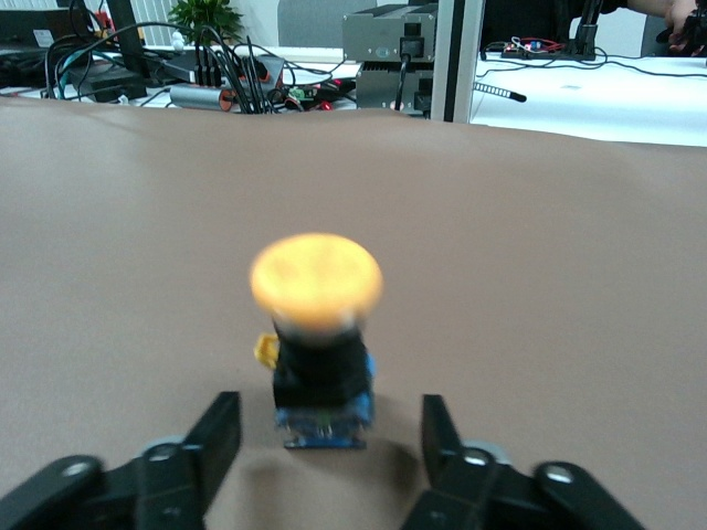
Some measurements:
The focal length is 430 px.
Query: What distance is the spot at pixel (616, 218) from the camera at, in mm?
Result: Approx. 302 mm
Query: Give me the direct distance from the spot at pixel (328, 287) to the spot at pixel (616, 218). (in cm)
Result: Approx. 26.6 cm
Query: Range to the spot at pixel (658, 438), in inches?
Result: Approx. 6.2 in
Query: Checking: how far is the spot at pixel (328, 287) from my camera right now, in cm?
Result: Approx. 12.3 cm
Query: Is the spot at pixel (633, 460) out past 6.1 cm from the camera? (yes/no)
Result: Yes
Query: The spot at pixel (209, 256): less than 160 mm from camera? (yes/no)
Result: No
